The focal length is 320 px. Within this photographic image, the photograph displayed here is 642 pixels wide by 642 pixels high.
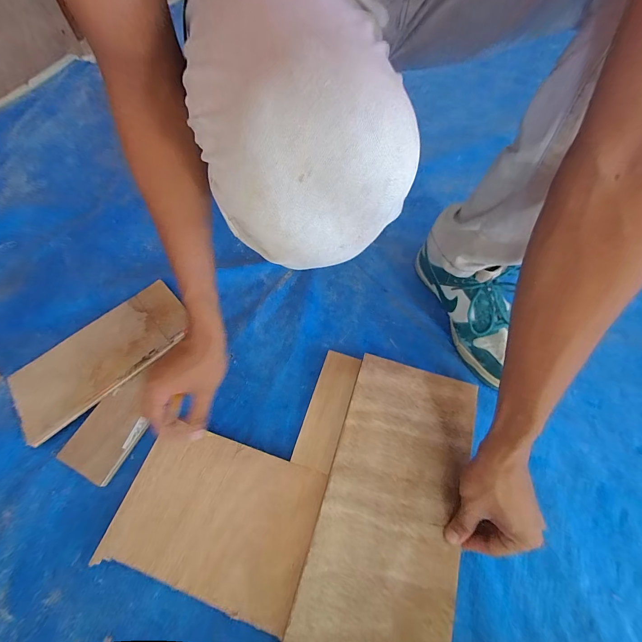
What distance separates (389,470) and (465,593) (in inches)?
6.17

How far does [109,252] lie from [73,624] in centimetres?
54.9

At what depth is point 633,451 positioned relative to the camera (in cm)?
43.7

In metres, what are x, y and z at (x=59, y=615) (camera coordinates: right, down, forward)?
(-0.298, 0.336, 0.351)

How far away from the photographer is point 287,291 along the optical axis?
56.1cm

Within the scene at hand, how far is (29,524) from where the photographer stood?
390mm

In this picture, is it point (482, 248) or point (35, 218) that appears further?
point (35, 218)

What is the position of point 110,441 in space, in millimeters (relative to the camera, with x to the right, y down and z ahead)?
(-287, 164, 425)

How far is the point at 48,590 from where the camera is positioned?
360mm

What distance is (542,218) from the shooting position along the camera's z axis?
26.6 centimetres

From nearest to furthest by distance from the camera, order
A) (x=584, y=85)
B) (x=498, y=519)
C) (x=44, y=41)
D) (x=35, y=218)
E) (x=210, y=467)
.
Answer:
(x=584, y=85) < (x=498, y=519) < (x=210, y=467) < (x=35, y=218) < (x=44, y=41)

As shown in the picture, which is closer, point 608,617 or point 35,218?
point 608,617

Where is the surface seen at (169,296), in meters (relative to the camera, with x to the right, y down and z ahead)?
(-0.248, -0.039, 0.517)

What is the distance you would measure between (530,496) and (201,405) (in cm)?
36.2

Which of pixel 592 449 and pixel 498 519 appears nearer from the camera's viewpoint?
pixel 498 519

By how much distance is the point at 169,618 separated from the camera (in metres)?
0.35

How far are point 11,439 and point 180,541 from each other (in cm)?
28.8

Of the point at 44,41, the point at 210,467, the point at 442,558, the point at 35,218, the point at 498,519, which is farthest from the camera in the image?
the point at 44,41

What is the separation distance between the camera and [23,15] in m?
0.87

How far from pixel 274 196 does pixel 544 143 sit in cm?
30.5

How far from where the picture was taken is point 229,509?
38.5 centimetres

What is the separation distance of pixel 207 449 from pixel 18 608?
0.845 ft

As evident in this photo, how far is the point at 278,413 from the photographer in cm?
45.6
